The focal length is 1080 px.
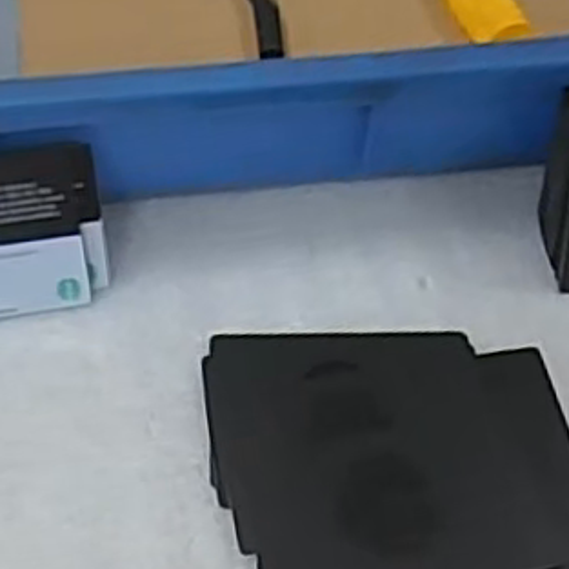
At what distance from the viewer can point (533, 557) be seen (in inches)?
12.48

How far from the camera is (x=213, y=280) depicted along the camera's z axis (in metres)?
0.367

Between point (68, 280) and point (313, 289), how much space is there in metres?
0.083

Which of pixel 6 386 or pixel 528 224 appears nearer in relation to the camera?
pixel 6 386

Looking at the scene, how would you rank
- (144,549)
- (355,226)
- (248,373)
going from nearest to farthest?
(144,549)
(248,373)
(355,226)

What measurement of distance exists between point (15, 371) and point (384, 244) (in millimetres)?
134

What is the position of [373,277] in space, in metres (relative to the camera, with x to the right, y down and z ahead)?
(0.030, -0.002, 0.373)

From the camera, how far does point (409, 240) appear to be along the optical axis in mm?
383

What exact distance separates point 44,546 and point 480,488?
13.2 centimetres

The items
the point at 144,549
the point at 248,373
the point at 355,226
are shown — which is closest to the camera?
the point at 144,549

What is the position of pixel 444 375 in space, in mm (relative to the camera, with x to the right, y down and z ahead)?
(51, 29, 352)

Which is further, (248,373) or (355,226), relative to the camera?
(355,226)

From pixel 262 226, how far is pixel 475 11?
4.79 inches

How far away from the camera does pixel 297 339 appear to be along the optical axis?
0.357 m

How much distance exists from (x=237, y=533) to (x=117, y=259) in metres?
0.109

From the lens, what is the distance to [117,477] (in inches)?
12.85

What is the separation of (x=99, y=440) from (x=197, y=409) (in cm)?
3.2

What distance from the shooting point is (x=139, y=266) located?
37.0 cm

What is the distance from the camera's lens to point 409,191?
395 millimetres

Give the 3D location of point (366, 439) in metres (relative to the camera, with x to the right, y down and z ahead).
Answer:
(0.025, 0.048, 0.336)

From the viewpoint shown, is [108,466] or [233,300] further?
[233,300]

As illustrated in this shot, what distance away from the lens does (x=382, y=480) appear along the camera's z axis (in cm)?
32.8

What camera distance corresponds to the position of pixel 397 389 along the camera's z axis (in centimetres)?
34.7
